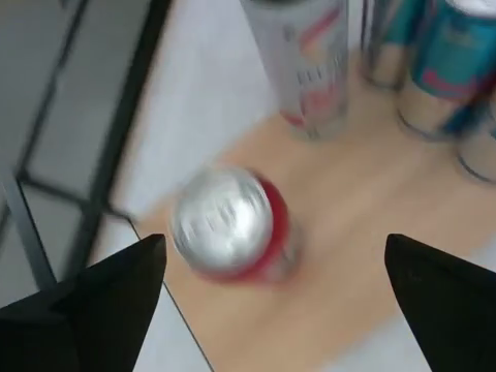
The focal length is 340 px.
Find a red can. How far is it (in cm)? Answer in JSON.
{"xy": [230, 227], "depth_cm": 16.2}
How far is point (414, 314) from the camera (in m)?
0.09
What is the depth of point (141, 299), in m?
0.09
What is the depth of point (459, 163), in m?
0.25
